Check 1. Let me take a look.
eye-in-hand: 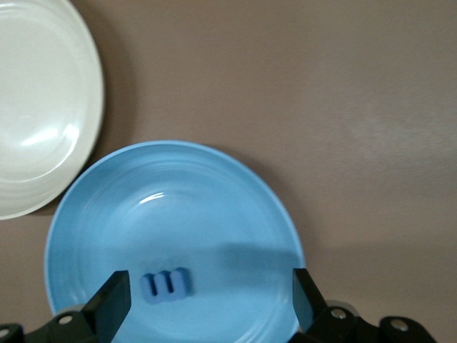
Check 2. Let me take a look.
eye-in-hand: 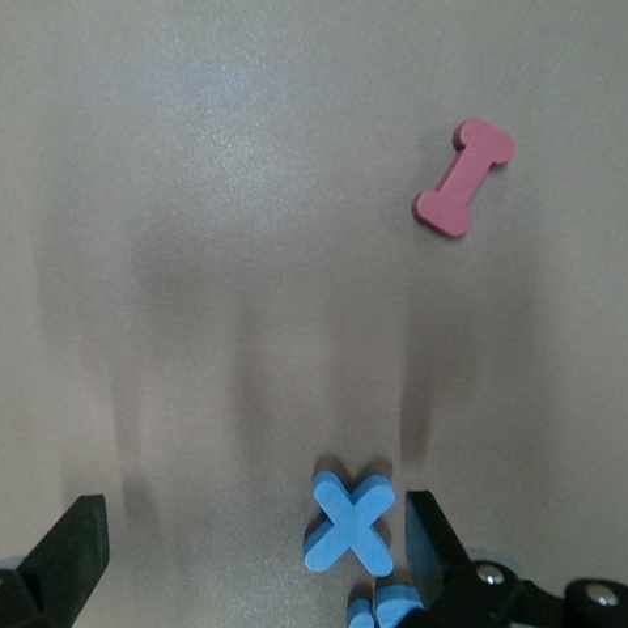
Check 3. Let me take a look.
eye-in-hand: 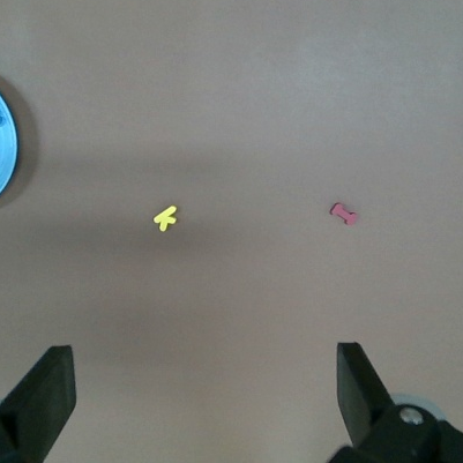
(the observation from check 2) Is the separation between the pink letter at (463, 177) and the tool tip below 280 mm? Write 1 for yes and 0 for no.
1
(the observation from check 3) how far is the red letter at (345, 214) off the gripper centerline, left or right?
Just about 157 mm right.
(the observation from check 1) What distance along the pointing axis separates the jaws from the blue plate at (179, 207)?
The blue plate at (179, 207): 59 mm.
